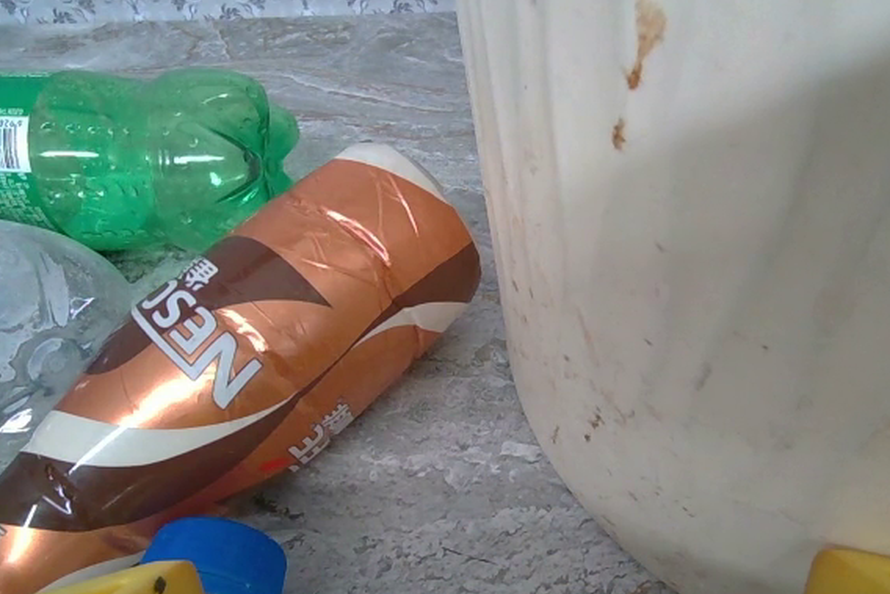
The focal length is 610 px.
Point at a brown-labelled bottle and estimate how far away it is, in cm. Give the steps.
Pixel: (260, 370)
Edges: (144, 296), (278, 474)
Apparent size = √((278 − 144)² + (474 − 296)²) = 223 px
Physical size ≈ 5.1 cm
Distance = focal length × physical size / apparent size = 610 × 5.1 / 223 = 14.0 cm
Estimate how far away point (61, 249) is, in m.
0.167
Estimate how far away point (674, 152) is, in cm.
6.3
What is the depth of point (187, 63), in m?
0.336
